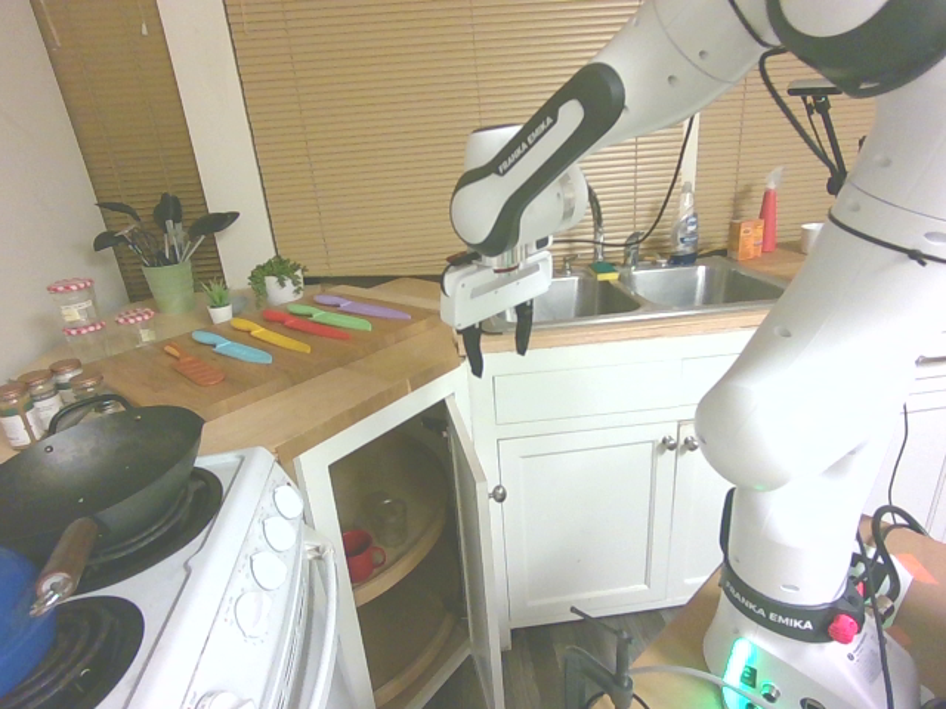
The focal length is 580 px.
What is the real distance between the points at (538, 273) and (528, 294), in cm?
3.5
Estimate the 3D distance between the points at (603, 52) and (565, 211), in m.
0.20
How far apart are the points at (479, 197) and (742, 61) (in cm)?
27.5
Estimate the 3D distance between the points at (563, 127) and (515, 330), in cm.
41.8
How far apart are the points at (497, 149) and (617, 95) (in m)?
0.23
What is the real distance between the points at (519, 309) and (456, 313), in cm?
14.2
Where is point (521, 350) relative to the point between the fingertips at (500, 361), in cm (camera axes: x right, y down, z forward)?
3.4, -1.6, 1.5
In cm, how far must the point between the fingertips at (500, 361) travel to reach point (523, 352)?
4.3
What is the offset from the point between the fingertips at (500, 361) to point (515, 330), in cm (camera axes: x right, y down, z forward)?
2.4, -4.9, 0.9
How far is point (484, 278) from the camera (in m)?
0.81
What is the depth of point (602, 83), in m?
0.52
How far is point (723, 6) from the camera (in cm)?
45.2
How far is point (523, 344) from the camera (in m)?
0.93
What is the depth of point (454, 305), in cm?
79.4
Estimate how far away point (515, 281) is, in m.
0.85
